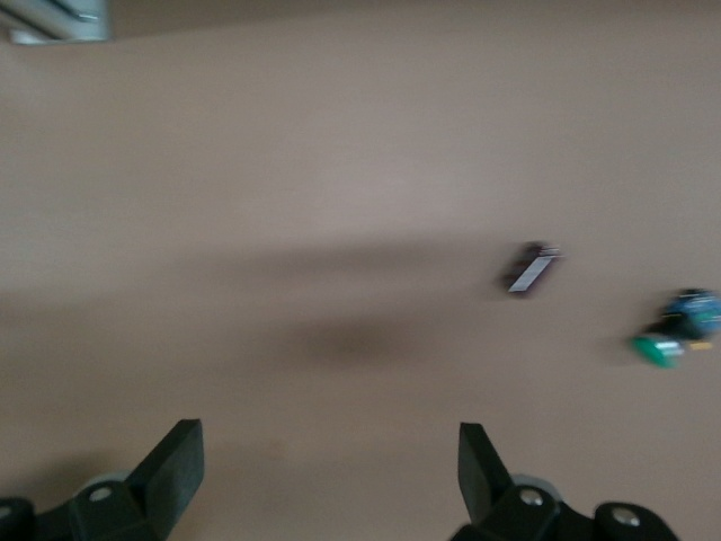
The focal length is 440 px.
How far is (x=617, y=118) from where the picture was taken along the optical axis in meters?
0.40

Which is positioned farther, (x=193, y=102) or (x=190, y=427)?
(x=193, y=102)

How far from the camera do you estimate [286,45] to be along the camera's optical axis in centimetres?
40.4

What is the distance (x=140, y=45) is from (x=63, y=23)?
0.07 meters

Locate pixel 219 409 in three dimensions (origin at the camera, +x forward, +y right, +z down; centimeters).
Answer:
(45.2, -15.0, 14.3)

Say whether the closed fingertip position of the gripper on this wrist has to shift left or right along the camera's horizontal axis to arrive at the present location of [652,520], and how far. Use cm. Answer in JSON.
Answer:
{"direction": "right", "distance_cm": 7.4}

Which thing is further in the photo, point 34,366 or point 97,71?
point 34,366

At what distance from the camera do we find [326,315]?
43.6cm

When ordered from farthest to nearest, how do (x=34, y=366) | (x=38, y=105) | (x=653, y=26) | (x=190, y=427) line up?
1. (x=34, y=366)
2. (x=38, y=105)
3. (x=653, y=26)
4. (x=190, y=427)

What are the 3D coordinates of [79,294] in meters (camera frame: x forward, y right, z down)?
(0.441, -0.289, 0.023)

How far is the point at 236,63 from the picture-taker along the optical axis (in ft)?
1.34

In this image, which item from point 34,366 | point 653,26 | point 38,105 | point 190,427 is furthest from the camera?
point 34,366

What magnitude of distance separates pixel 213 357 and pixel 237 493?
0.15 meters

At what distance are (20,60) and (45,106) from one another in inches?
1.83

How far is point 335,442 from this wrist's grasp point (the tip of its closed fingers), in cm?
31.2

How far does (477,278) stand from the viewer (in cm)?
42.6

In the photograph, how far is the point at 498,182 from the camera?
0.41 meters

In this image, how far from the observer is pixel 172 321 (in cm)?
44.1

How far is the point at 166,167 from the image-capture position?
1.384 ft

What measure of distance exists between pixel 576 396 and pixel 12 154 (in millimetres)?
610

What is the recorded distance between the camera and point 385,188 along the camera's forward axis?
0.42m

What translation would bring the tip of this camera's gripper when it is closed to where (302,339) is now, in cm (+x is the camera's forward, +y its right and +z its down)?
(27.6, -5.0, 0.8)

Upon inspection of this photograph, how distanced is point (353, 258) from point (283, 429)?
0.635ft

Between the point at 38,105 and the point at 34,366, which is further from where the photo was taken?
the point at 34,366

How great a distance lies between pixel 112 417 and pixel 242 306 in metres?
0.19

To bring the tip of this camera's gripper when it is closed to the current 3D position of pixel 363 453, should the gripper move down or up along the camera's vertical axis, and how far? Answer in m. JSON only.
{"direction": "down", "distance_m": 0.129}

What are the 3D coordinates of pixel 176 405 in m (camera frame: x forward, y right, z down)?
(0.453, -0.195, 0.139)
